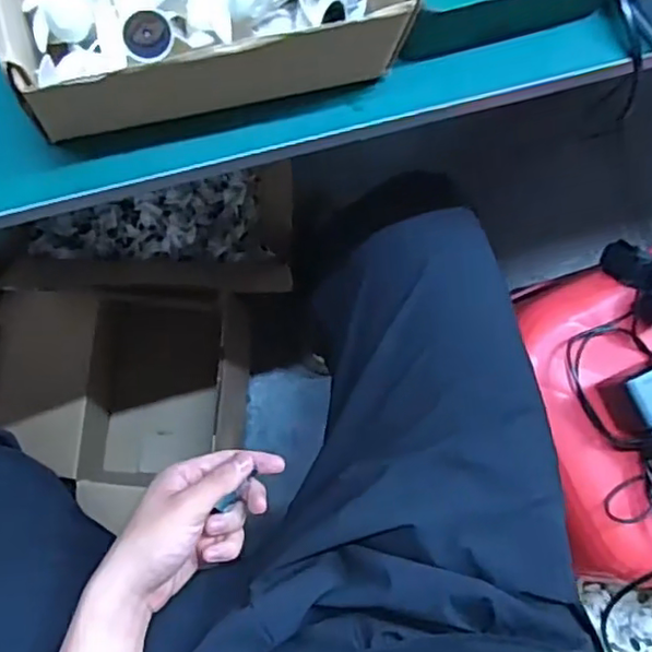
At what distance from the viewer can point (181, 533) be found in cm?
45.0

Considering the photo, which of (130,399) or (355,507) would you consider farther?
(130,399)

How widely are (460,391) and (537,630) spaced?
6.78 inches

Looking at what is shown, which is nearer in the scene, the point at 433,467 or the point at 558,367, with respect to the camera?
the point at 433,467

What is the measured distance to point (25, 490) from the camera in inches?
20.41

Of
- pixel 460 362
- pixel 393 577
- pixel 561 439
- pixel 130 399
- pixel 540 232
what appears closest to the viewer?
pixel 393 577

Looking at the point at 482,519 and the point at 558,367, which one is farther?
the point at 558,367

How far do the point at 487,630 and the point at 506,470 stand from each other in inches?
4.42

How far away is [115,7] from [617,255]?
53.5cm

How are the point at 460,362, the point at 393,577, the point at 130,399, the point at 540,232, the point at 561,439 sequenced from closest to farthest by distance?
the point at 393,577
the point at 460,362
the point at 561,439
the point at 130,399
the point at 540,232

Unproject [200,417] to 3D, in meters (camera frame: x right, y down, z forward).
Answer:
(-0.208, 0.154, 1.069)

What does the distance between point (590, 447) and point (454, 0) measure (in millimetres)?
442

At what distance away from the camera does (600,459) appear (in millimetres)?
649

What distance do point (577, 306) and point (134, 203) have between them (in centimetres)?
58.0

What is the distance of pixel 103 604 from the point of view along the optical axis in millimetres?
424

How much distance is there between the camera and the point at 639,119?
1169 millimetres

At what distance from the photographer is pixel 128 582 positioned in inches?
17.07

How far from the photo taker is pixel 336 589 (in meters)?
0.475

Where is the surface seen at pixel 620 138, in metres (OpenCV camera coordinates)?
(0.482, -0.305, 1.187)

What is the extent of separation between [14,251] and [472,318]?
664 millimetres

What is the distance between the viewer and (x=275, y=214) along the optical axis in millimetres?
966

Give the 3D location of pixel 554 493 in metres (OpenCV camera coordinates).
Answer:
(0.172, 0.131, 0.524)

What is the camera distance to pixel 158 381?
3.441ft
